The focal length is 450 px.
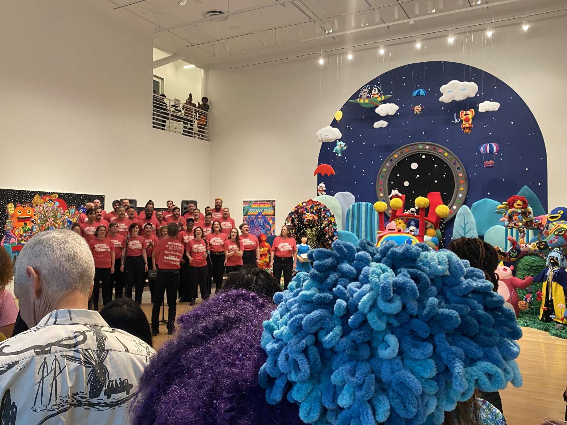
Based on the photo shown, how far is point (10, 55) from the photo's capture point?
24.3 feet

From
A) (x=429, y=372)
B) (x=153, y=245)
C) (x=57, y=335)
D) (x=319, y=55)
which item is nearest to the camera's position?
(x=429, y=372)

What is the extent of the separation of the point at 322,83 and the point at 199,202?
4325mm

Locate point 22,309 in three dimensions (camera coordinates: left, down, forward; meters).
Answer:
(0.71, 0.26, 1.20)

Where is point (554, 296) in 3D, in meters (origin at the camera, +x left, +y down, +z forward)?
(-3.77, 1.16, 6.34)

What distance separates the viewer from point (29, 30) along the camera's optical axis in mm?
7667

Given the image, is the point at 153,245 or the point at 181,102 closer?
the point at 153,245

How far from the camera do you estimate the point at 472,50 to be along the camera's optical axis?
929 centimetres

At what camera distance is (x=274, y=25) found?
9.93 metres

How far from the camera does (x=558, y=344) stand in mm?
5555

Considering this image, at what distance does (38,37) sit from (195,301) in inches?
213

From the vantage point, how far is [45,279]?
1.17m

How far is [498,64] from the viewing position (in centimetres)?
908

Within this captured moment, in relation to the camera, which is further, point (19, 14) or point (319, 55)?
point (319, 55)

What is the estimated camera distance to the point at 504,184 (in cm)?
884

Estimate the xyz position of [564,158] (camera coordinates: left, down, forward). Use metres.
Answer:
(-5.23, -1.01, 8.49)

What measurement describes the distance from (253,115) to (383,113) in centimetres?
362

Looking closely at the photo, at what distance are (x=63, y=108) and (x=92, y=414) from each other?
844 centimetres

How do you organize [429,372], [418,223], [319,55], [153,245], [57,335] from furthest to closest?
1. [319,55]
2. [418,223]
3. [153,245]
4. [57,335]
5. [429,372]

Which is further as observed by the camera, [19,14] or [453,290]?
[19,14]

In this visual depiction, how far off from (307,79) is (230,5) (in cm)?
279

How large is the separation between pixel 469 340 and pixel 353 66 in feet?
35.1

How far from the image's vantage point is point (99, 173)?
887 centimetres
